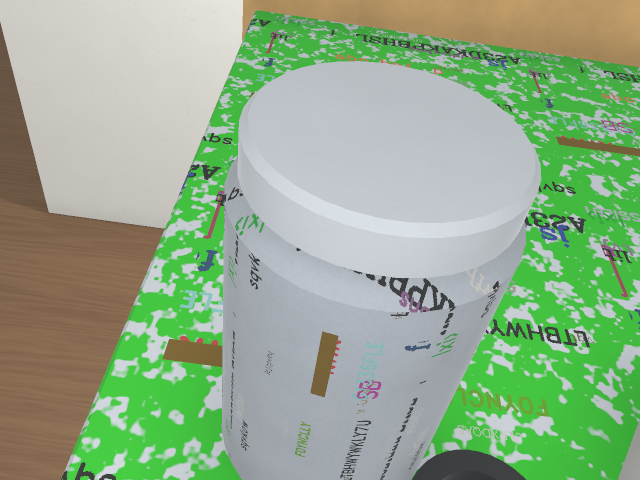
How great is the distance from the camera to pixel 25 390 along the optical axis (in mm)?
1177

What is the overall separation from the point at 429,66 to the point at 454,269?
1.238 feet

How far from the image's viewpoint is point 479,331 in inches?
5.56

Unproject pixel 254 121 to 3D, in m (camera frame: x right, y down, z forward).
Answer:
(-0.014, -0.026, 0.128)

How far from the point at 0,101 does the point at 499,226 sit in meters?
2.150

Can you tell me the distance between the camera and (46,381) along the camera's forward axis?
1197mm

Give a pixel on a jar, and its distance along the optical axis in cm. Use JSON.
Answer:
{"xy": [362, 264], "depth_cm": 11.5}

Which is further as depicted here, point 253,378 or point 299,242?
point 253,378

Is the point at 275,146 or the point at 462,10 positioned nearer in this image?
the point at 275,146

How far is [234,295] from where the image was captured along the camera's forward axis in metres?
0.145

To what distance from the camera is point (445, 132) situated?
135 mm

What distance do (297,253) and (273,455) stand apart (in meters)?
0.078

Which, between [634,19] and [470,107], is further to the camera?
[634,19]

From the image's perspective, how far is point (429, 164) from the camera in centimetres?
12.4

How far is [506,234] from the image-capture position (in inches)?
4.73

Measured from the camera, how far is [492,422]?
23.2cm

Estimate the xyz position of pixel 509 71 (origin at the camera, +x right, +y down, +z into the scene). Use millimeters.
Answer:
(153, -136, 473)

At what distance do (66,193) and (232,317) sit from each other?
150.0 cm
